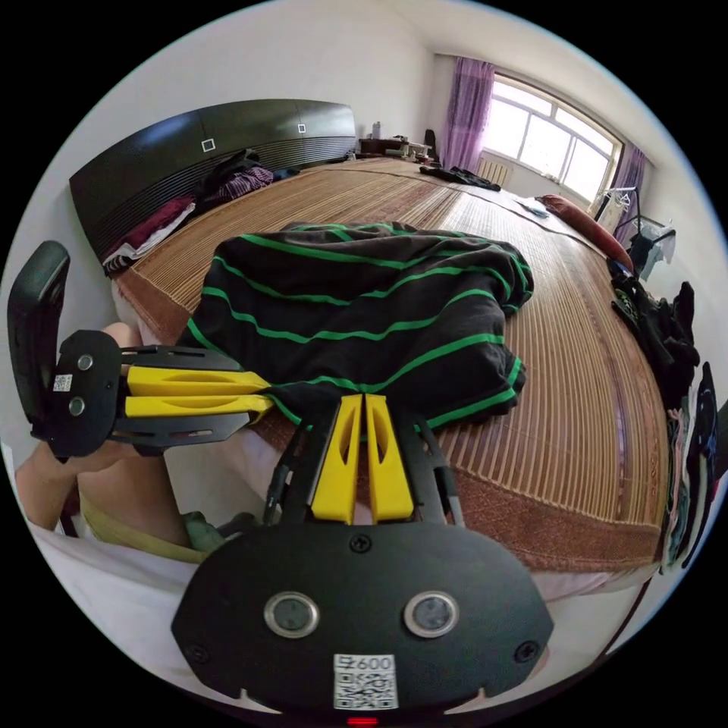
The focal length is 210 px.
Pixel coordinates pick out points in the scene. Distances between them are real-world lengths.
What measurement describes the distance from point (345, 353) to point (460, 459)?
15.4 centimetres

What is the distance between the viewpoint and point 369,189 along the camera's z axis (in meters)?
0.605

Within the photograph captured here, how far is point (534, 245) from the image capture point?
452 millimetres

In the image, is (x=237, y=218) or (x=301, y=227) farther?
(x=237, y=218)

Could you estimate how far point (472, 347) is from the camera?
182mm

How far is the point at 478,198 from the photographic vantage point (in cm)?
66.8

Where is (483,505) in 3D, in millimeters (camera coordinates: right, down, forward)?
(110, 120, 149)

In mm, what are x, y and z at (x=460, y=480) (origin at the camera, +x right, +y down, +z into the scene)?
(89, 97, 162)

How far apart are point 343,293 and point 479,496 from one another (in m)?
0.268

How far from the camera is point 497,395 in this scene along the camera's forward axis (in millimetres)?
169

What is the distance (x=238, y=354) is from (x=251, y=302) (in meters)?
0.073

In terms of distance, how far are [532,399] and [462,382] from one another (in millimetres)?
115

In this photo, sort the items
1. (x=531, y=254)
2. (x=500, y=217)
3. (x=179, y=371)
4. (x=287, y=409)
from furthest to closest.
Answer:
(x=500, y=217), (x=531, y=254), (x=287, y=409), (x=179, y=371)

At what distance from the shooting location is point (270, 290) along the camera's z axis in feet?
0.827

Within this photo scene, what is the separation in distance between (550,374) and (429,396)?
196mm

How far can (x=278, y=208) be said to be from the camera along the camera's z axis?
1.626 feet

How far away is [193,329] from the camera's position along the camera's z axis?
215 mm

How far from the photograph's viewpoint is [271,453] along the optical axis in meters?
0.181

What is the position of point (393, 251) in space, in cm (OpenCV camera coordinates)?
(4.3, -15.1, 24.7)

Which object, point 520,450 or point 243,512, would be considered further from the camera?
point 243,512

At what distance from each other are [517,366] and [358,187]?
800 mm

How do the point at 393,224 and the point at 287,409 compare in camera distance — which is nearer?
the point at 287,409

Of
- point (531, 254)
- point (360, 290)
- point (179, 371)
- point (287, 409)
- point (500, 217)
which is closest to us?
point (179, 371)
